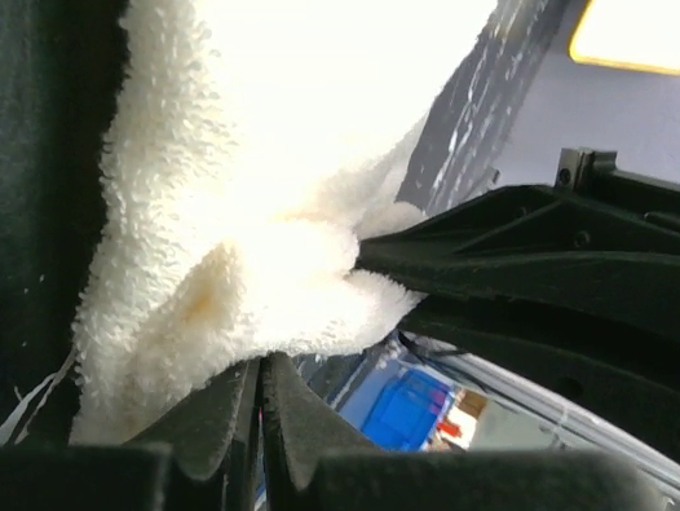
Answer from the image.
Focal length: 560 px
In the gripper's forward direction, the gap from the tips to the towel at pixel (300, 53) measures 11 mm.
